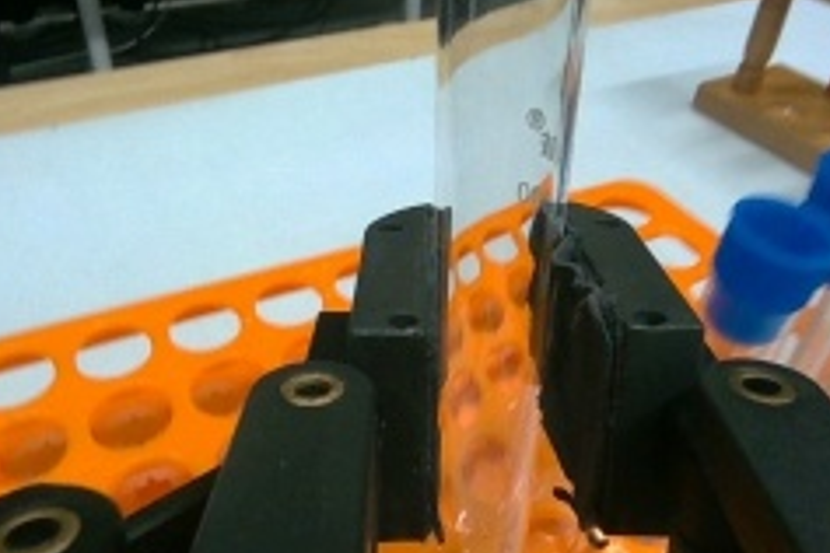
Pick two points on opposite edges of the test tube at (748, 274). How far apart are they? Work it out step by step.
Actual size ≈ 1.3 cm
Edges: (715, 261), (805, 298)
Size in the image = sqrt((805 - 715)^2 + (298 - 261)^2) = 97 px
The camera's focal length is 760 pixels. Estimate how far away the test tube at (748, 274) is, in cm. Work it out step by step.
Depth = focal length * actual size / size in the image = 760 * 1.3 / 97 = 10.2 cm
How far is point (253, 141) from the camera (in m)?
0.36
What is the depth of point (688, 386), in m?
0.07
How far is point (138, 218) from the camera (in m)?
0.31
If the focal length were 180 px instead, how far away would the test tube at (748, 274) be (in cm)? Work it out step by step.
Depth = focal length * actual size / size in the image = 180 * 1.3 / 97 = 2.4 cm
